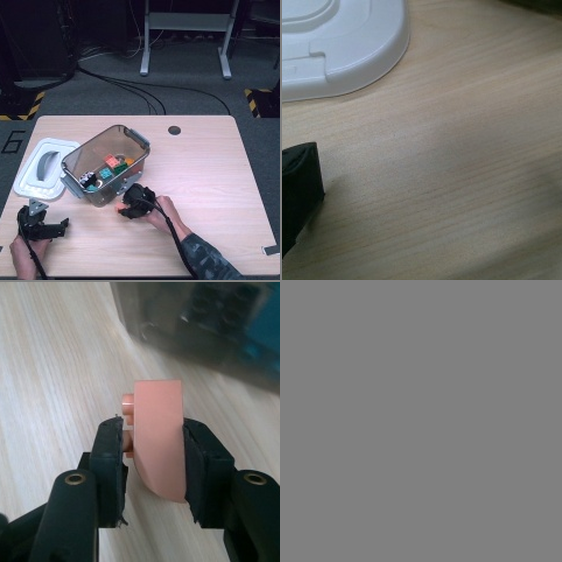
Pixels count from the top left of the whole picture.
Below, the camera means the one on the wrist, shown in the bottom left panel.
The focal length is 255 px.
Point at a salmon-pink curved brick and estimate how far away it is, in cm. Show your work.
Pixel: (160, 406)
Edges: (133, 442), (182, 440)
Size in the image = sqrt((182 - 133)^2 + (442 - 440)^2) = 49 px
Physical size: about 1.8 cm
Distance from the camera = focal length * physical size / size in the image = 255 * 1.8 / 49 = 9.4 cm
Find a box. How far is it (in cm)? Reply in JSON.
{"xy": [257, 342], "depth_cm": 12.2}
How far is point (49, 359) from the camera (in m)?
0.151
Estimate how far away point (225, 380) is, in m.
0.142
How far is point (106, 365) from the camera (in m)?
0.148
